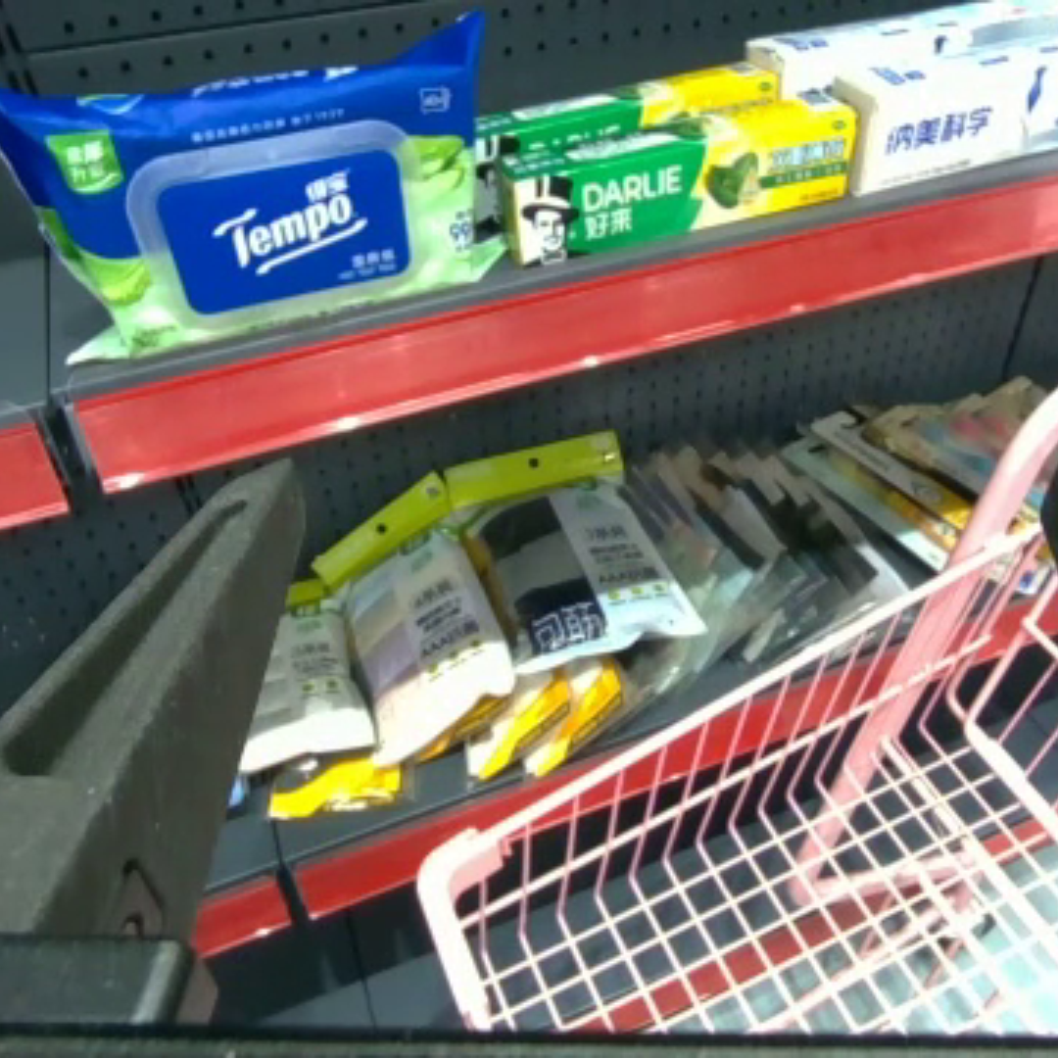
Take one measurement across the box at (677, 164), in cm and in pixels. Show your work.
Physical span ~ 5.2 cm
Endpoints: (669, 125), (691, 228)
Span in pixels = sqrt((691 - 669)**2 + (228 - 125)**2) = 105 px
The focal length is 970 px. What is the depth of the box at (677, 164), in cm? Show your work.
Depth = focal length * physical span / span in pixels = 970 * 5.2 / 105 = 48.0 cm
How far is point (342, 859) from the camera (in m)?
0.718
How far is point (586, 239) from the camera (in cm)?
48.4
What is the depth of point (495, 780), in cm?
76.7
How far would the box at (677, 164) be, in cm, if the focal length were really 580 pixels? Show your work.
Depth = focal length * physical span / span in pixels = 580 * 5.2 / 105 = 28.7 cm
